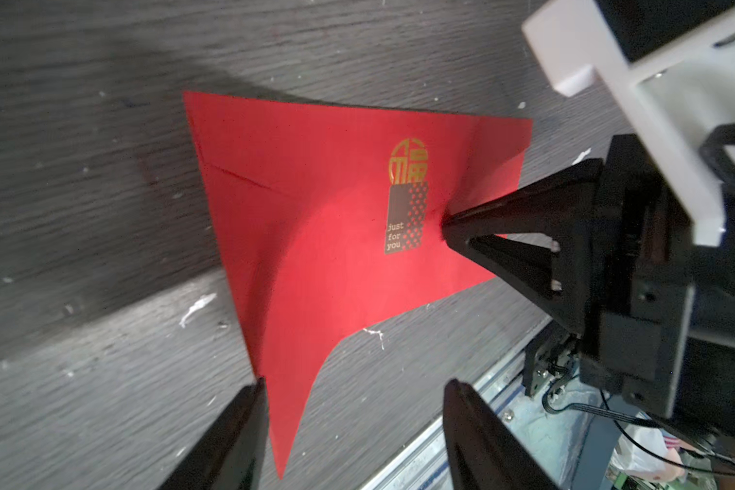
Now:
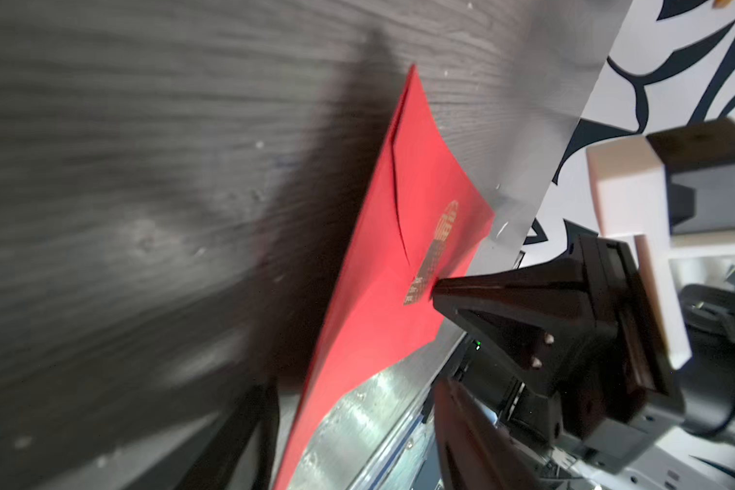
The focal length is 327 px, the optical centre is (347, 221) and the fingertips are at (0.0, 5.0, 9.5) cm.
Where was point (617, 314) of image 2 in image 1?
[643, 201]
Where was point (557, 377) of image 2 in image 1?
[588, 299]
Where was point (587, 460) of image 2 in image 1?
[625, 397]
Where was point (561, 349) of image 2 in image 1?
[572, 257]
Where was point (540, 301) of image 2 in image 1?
[537, 203]
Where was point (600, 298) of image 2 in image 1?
[611, 184]
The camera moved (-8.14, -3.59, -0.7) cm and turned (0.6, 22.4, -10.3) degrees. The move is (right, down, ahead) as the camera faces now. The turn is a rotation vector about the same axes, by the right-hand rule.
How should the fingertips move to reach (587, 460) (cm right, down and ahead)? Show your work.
Same point in image 1: (625, 397)
Lens distortion: small
Without the rotation = (625, 397) rotated by (-0.6, -22.4, 10.3) degrees = (427, 396)
Parallax in x = 427 − 587 = -160 px
Pixels from centre = 427 − 347 = 80 px
Depth = (focal length × move right − pixels from centre × move ahead) ÷ parallax = (327 × (-8.14) − 80 × (-0.7)) ÷ (-160) = (-2661.78 − (-56)) ÷ (-160) = -2605.78 ÷ (-160) = 16.3 cm
Right of the camera ≈ 12.0 cm
Down from the camera ≈ 11.3 cm
From the fingertips = (right, down, depth) − fingertips = (12.0, 11.3, 16.3) − (0.0, 5.0, 9.5) = (12.0, 6.3, 6.8) cm
Between the fingers? no
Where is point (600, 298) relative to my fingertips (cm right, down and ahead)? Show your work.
Same point in image 1: (611, 184)
Lens distortion: small
Without the rotation = (611, 184) rotated by (-0.6, -22.4, 10.3) degrees = (446, 223)
Parallax in x = 446 − 600 = -154 px
Pixels from centre = 446 − 347 = 99 px
Depth = (focal length × move right − pixels from centre × move ahead) ÷ parallax = (327 × (-8.14) − 99 × (-0.7)) ÷ (-154) = (-2661.78 − (-69.3)) ÷ (-154) = -2592.48 ÷ (-154) = 16.8 cm
Right of the camera ≈ 13.0 cm
Down from the camera ≈ 3.7 cm
From the fingertips = (right, down, depth) − fingertips = (13.0, 3.7, 16.8) − (0.0, 5.0, 9.5) = (13.0, -1.3, 7.3) cm
Between the fingers? no
